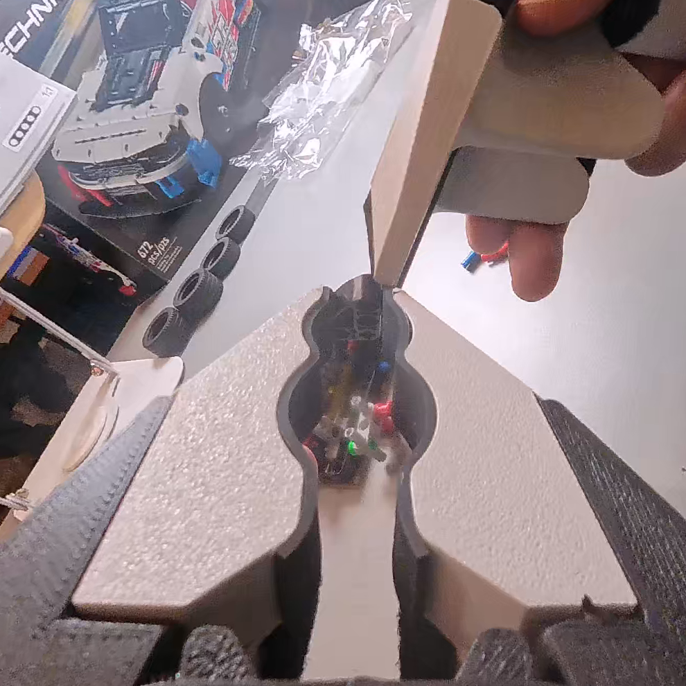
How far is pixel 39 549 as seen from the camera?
0.234 ft

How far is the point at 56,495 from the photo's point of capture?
0.079 metres

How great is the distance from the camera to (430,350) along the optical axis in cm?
10.8

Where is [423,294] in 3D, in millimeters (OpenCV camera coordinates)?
(45, -26, 299)

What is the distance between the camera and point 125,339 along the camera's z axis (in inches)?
24.43

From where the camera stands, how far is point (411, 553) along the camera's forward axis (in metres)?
0.073

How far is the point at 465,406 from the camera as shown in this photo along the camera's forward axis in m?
0.094

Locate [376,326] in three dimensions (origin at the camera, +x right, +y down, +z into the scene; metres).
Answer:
(0.009, -0.004, 0.145)

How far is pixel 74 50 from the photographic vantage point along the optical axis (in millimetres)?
533

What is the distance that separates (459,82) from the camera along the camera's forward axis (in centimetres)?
12.3

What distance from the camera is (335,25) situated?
1.994ft
